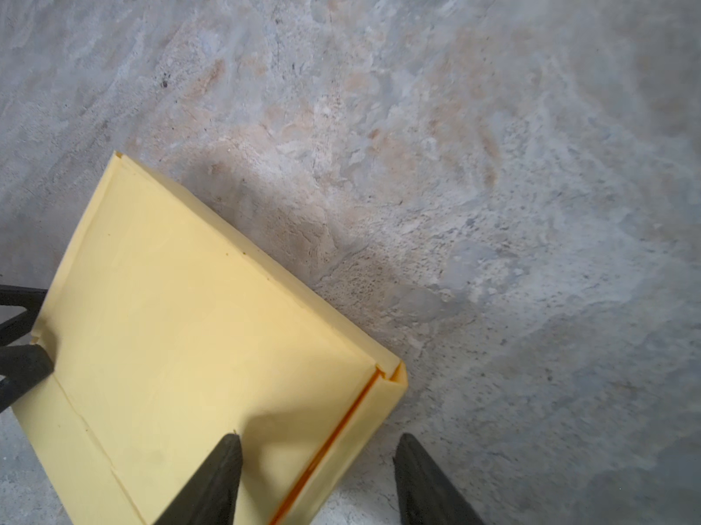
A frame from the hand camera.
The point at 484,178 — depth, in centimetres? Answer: Close to 13.4 centimetres.
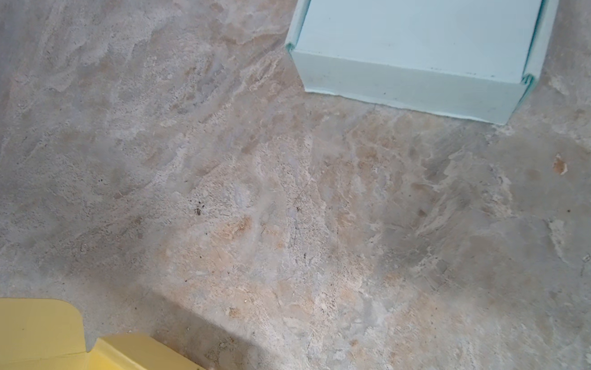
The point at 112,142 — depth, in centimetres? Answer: Close to 32.1 centimetres.
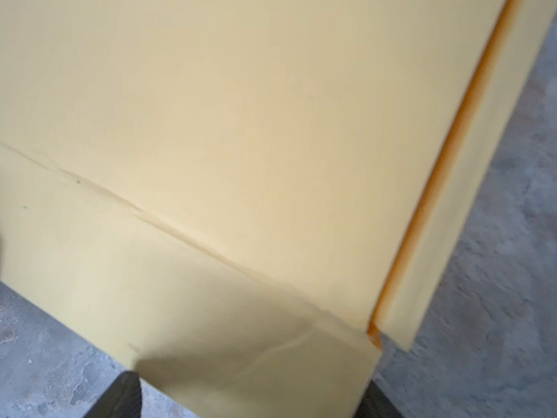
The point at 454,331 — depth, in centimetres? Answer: Close to 11.7 centimetres.
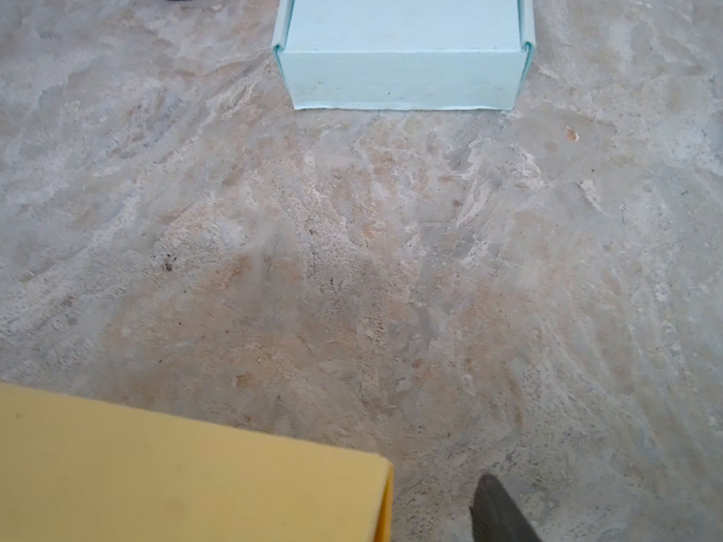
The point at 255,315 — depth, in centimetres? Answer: Close to 23.0 centimetres.
